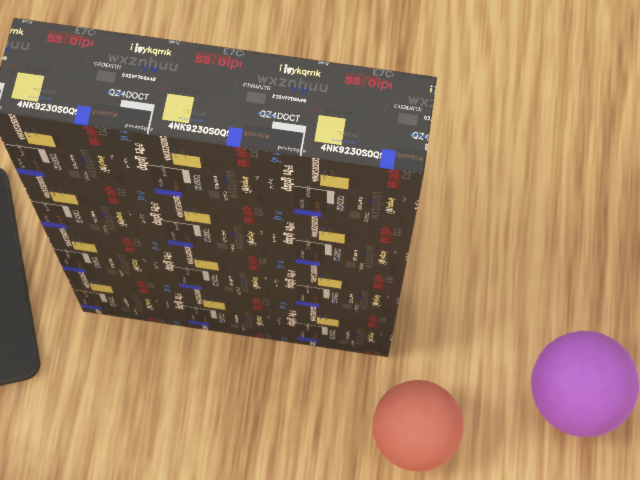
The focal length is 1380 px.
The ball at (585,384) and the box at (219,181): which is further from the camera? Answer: the ball
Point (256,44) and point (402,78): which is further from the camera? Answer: point (256,44)
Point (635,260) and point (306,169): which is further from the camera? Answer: point (635,260)
